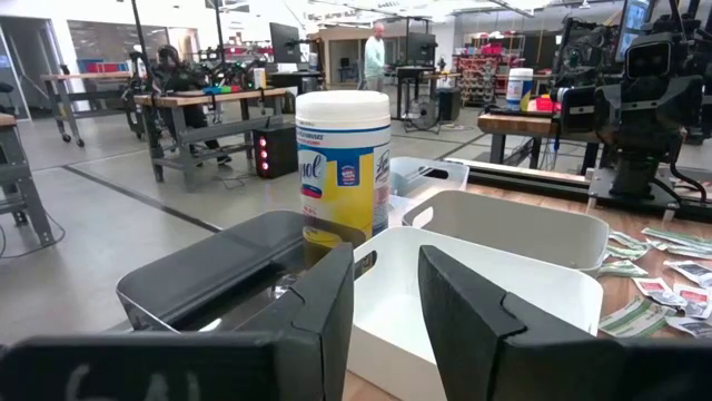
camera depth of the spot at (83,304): 167.2 centimetres
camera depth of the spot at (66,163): 393.0 centimetres
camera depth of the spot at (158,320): 25.4 centimetres
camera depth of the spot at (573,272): 29.7 centimetres
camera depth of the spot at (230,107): 361.8 centimetres
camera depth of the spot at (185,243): 226.4 centimetres
